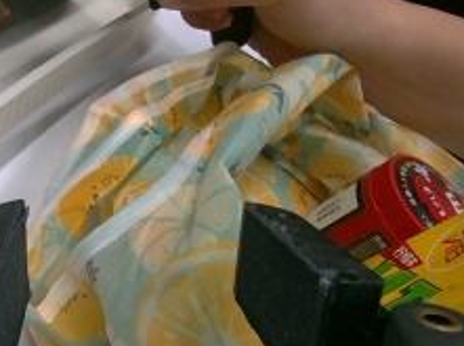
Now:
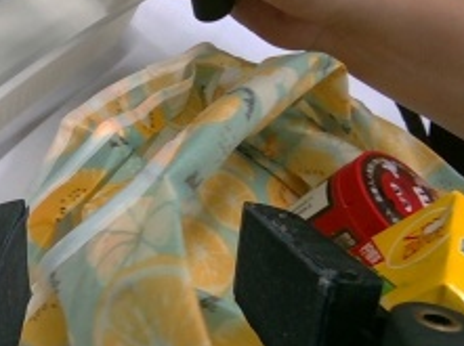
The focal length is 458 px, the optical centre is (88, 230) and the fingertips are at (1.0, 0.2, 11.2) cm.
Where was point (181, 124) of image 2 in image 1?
[199, 123]
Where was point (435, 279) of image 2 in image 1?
out of view
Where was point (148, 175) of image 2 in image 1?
[184, 164]
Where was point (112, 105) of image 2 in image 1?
[137, 97]
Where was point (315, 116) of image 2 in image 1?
[329, 124]
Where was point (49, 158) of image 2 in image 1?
[77, 145]
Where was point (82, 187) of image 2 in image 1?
[114, 175]
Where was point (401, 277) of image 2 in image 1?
[446, 280]
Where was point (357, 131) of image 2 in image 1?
[376, 136]
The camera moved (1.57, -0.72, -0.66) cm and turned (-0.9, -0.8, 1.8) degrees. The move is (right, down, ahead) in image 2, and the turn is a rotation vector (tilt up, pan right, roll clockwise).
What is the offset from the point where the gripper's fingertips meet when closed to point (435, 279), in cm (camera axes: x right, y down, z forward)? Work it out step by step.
In image 1: out of view, so can't triangulate
Estimated depth ~ 15.1 cm
Right of the camera ~ 11.6 cm
Down from the camera ~ 1.6 cm
From the fingertips = (right, down, depth) - fingertips = (11.6, 1.6, 15.1) - (1.0, 0.2, 11.2) = (10.6, 1.4, 3.9) cm
Is that point where the fingertips would close? no
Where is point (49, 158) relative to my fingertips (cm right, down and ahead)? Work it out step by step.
In image 1: (77, 145)
Lens distortion: small
Without the rotation = (77, 145) rotated by (0.9, 0.8, -1.8) degrees = (81, 138)
Shift in x = 81 - 49 = 32 px
Pixels from centre = 81 - 88 = -7 px
Depth = (focal length * move right - pixels from centre * move ahead) / shift = (458 * 1.57 - (-7) * (-0.66)) / 32 = (719.06 - 4.62) / 32 = 714.44 / 32 = 22.3 cm
Right of the camera = (x - centre x) * depth / focal length = (49 - 88) * 22.3 / 458 = -1.9 cm
Down from the camera = (y - centre y) * depth / focal length = (158 - 230) * 22.3 / 458 = -3.5 cm
From the fingertips = (right, down, depth) - fingertips = (-1.9, -3.5, 22.3) - (1.0, 0.2, 11.2) = (-2.9, -3.7, 11.1) cm
Is that point where the fingertips would close? no
